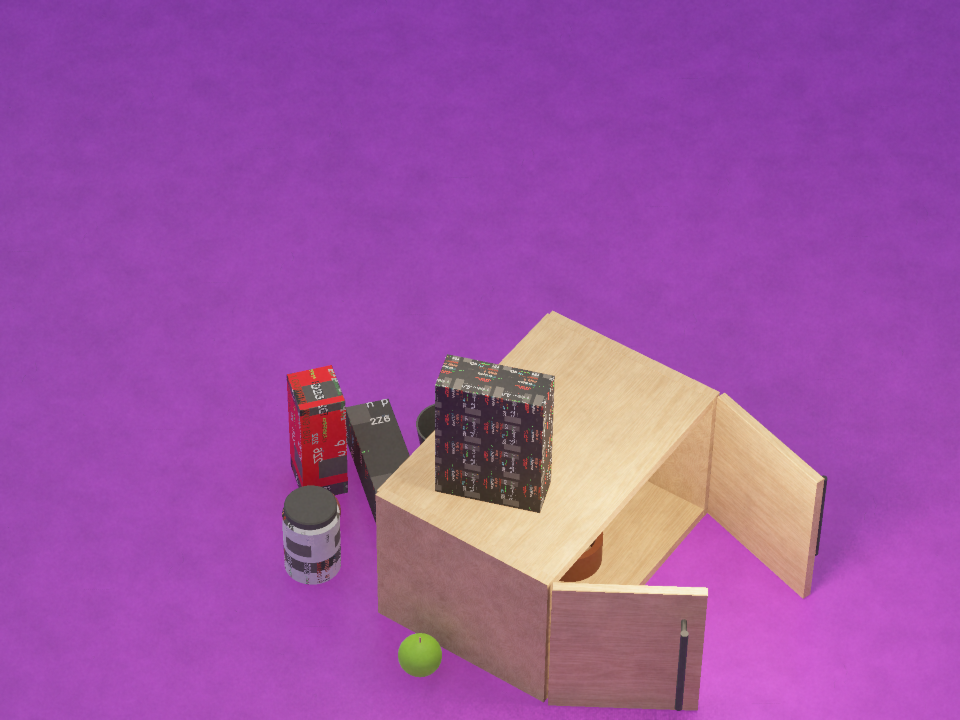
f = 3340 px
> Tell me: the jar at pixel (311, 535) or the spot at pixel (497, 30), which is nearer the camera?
Of the spot at pixel (497, 30) and the jar at pixel (311, 535), the one nearer the lens is the jar at pixel (311, 535).
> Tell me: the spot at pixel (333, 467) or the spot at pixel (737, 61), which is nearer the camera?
Of the spot at pixel (737, 61) and the spot at pixel (333, 467), the one nearer the lens is the spot at pixel (333, 467).
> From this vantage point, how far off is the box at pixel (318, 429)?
The estimated depth of the box at pixel (318, 429) from the camera is 4.81 metres.
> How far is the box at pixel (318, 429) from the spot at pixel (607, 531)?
The distance from the box at pixel (318, 429) to the spot at pixel (607, 531) is 0.45 metres.
